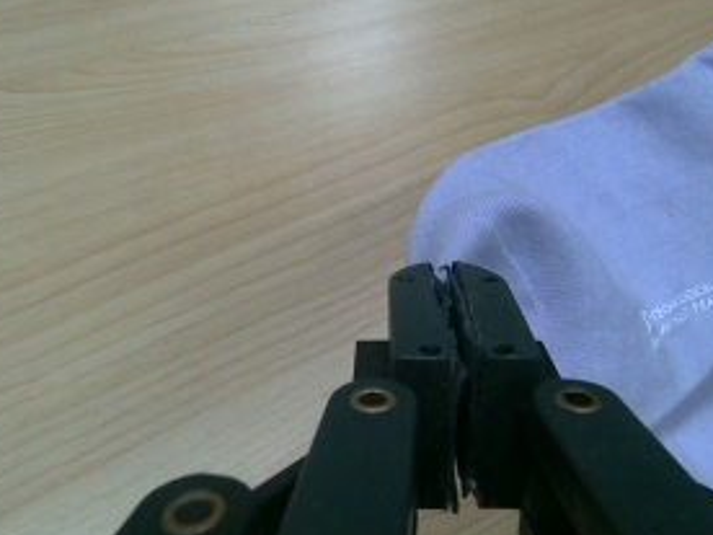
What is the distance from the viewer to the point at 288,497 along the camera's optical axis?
2.64 inches

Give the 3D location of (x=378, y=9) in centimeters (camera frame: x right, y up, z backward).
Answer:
(1.2, 14.0, -30.6)

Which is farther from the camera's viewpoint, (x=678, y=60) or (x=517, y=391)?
(x=678, y=60)

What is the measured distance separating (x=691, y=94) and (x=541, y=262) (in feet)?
0.267

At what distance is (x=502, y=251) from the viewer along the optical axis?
0.399ft

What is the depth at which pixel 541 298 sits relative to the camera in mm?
124

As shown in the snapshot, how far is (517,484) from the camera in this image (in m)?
0.077

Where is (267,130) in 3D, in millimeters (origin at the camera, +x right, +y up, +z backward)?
(-39, 60, -249)

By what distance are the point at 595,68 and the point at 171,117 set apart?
21.4 centimetres

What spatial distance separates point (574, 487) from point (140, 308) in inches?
6.73

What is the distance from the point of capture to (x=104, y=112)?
0.249m

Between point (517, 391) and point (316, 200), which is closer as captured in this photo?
point (517, 391)

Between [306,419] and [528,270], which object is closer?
[528,270]

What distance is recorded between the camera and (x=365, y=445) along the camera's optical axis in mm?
64

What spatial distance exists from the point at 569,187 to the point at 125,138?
7.25 inches

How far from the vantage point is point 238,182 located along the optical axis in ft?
0.761

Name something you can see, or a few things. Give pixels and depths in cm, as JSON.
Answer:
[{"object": "sock", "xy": [688, 241], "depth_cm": 15.1}]

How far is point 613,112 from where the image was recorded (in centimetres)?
15.9
